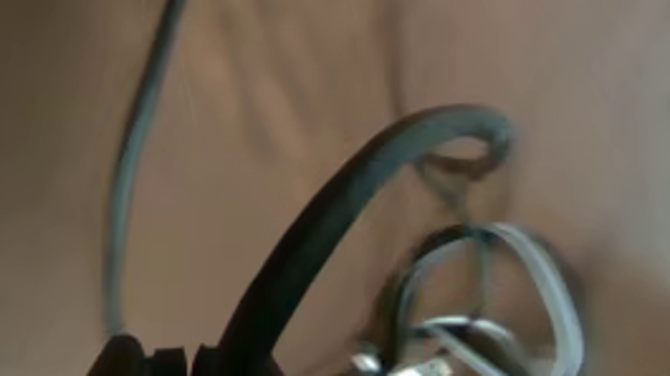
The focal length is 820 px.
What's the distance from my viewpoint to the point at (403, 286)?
448 mm

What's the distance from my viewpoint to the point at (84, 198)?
250 mm

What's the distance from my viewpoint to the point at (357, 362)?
455 mm

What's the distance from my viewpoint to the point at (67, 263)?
260 mm

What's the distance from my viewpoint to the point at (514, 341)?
629 mm

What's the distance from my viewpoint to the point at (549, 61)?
434 mm

